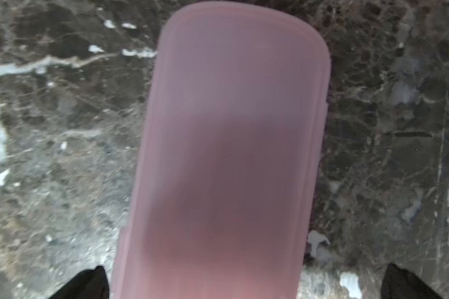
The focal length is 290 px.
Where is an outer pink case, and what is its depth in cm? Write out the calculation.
Position in the image: (212, 238)
Opposite edges: (135, 178), (311, 208)
Apparent size = sqrt((311 - 135)^2 + (208 - 178)^2) = 179 px
Physical size ≈ 8.4 cm
Depth = focal length * physical size / apparent size = 290 * 8.4 / 179 = 13.6 cm
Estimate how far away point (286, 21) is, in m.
0.136
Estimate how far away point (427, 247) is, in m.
0.135
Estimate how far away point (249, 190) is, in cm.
13.6
